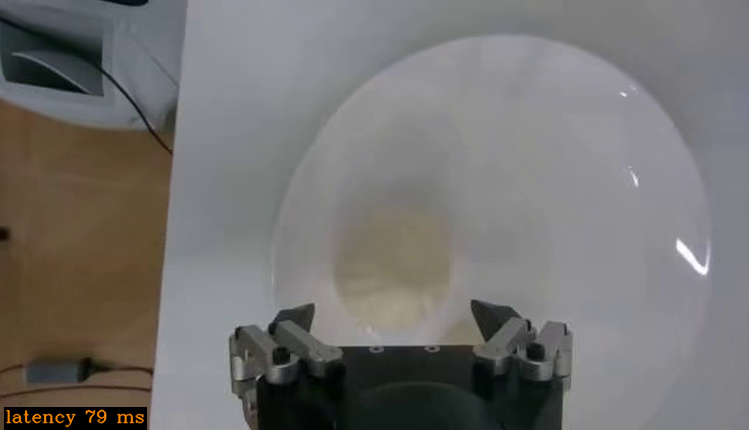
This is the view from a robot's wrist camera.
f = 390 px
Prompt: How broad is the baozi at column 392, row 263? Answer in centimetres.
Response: about 8.1 centimetres

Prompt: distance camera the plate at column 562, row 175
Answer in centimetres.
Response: about 27.9 centimetres

